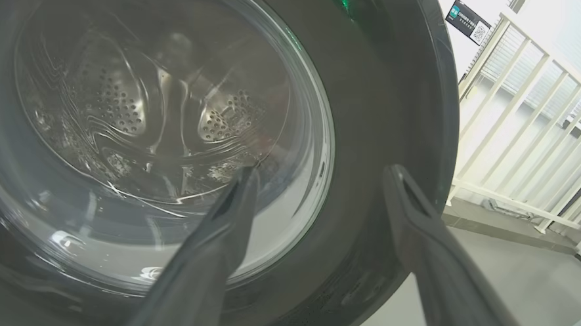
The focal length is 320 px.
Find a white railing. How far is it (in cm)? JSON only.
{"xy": [534, 168], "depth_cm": 220.2}
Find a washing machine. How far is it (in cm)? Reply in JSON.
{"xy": [64, 29], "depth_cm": 27.2}
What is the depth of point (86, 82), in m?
0.306
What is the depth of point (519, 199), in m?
2.300
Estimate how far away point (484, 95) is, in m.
1.810
